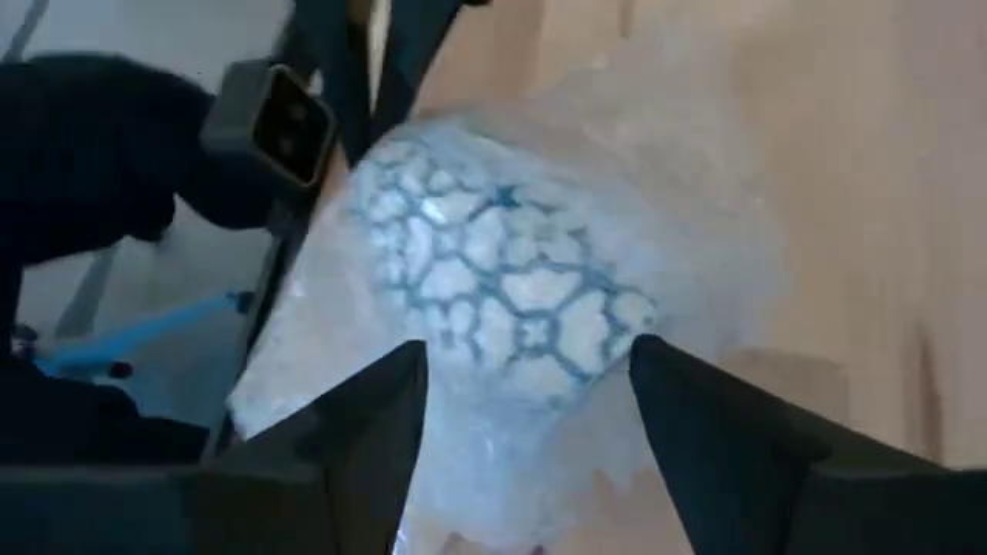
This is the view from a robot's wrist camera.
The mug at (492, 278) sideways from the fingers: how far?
Roughly 11mm left for the mug at (492, 278).
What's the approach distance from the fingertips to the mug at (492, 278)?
19mm along the approach axis.
